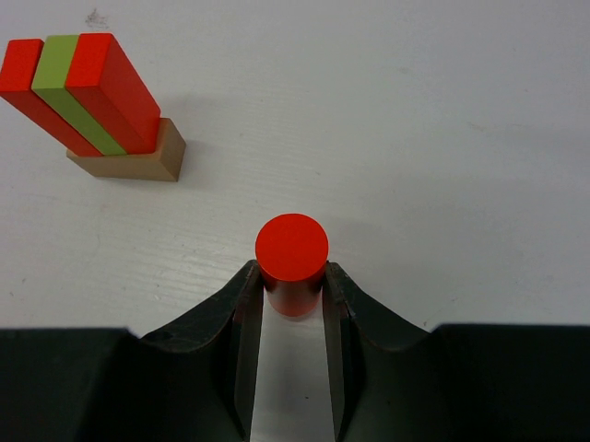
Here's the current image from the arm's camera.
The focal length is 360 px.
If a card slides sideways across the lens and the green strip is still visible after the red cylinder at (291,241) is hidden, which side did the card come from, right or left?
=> right
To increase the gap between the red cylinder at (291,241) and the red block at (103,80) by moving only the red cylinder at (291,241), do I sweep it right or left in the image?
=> right
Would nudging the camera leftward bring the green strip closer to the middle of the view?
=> yes
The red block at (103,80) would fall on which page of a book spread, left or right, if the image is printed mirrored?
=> right
